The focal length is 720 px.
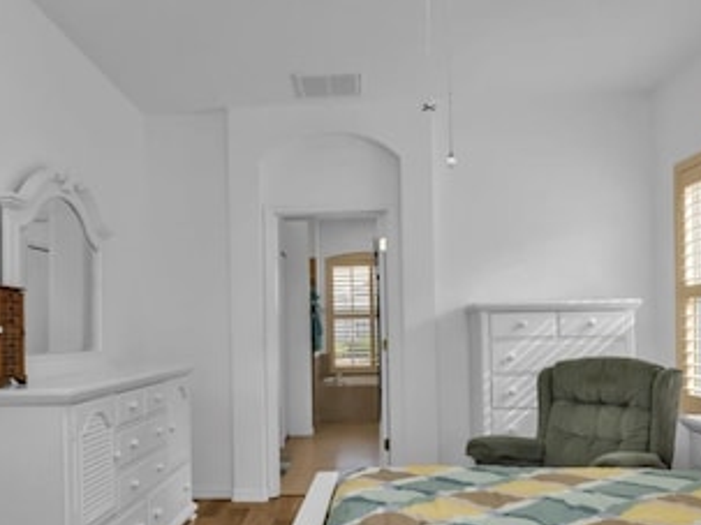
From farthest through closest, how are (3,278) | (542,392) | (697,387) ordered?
1. (697,387)
2. (542,392)
3. (3,278)

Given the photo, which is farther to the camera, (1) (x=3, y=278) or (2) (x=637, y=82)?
(2) (x=637, y=82)

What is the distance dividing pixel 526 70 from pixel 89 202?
268cm

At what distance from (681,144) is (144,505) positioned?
3.77 meters

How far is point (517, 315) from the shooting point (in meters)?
4.57

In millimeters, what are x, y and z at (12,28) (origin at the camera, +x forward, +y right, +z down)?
(3170, -1483, -1013)

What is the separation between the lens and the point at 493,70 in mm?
4566

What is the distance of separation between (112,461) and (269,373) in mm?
2063

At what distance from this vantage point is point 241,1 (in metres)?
3.46

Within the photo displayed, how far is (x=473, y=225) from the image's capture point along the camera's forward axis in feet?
16.6

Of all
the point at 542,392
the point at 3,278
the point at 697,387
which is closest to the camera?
the point at 3,278

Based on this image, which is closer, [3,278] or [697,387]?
[3,278]

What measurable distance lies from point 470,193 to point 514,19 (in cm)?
145

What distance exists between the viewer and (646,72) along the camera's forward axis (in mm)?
4735

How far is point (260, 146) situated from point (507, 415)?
2.41 metres

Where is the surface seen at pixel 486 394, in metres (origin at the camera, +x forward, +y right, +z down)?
(4.54, 0.84, 0.84)

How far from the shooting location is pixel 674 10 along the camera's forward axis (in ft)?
12.6

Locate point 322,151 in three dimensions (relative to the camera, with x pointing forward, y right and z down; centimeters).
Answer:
(514, -21, -75)

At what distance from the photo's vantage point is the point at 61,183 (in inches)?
137

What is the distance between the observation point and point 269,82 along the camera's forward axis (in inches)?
179

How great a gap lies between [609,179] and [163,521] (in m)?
3.61

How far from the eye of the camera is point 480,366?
459 centimetres

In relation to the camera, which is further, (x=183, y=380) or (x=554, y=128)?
(x=554, y=128)
